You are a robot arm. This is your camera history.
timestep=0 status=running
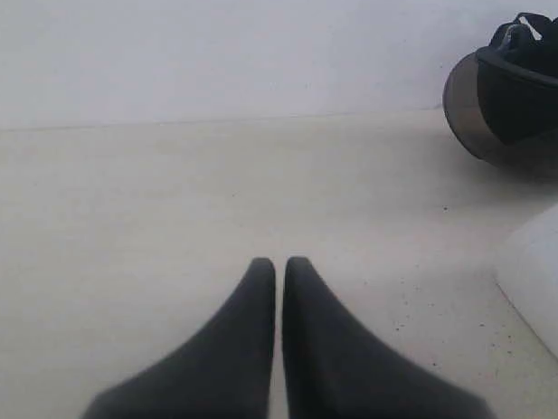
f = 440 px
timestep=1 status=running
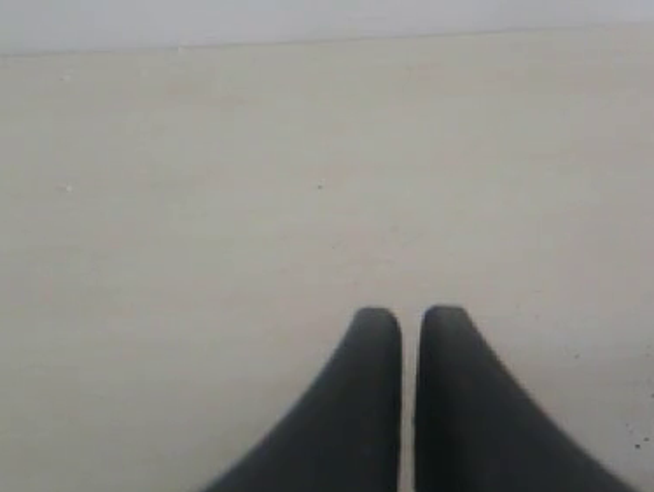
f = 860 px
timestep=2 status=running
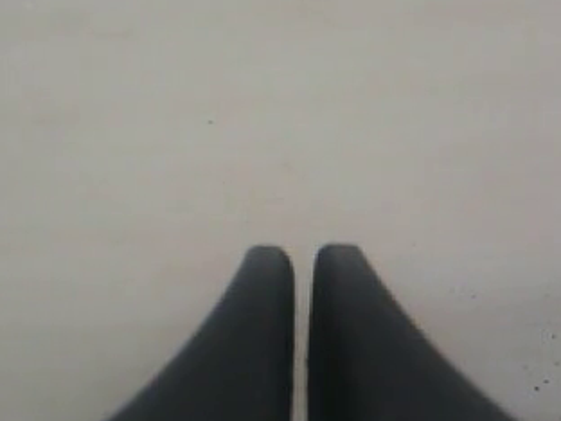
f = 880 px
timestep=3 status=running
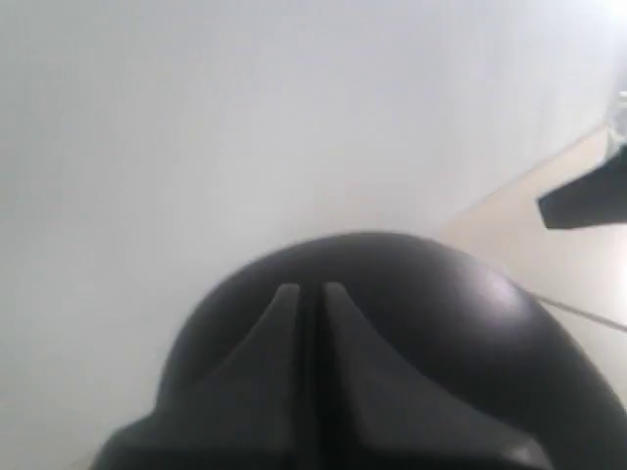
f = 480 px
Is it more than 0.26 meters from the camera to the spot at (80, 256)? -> Yep
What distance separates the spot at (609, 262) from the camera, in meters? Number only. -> 0.881
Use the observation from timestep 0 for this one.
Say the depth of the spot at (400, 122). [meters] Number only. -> 0.632
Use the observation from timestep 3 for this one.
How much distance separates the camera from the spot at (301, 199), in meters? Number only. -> 0.622
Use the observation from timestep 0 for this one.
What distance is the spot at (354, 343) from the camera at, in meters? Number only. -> 0.075
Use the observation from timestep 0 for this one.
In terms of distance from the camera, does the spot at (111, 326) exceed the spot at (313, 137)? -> Nope
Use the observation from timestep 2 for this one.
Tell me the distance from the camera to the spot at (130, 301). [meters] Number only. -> 0.379
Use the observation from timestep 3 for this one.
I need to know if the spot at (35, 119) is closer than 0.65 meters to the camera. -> Yep
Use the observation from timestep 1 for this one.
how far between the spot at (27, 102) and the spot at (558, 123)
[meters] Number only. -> 0.354
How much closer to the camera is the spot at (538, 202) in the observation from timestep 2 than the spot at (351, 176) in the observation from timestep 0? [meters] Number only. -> 0.094
